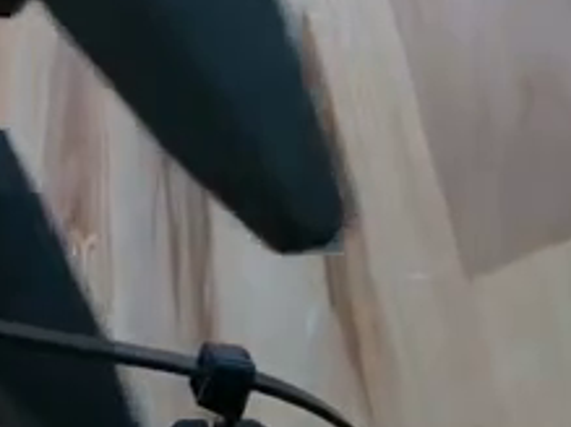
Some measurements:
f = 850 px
excess range of the point at x=27, y=214 relative to the point at x=277, y=63: 3.9 cm
the point at x=554, y=42 camera depth: 15.9 cm
the point at x=567, y=183/the point at x=288, y=318 farther from lens: The point at x=288, y=318
the point at x=306, y=365 camera distance: 16.1 cm
sensor-to-point at x=324, y=74 distance: 19.2 cm
the point at x=288, y=318 ↔ the point at x=306, y=365 distance: 1.2 cm
line length the point at x=567, y=183 to the point at x=554, y=42: 2.8 cm
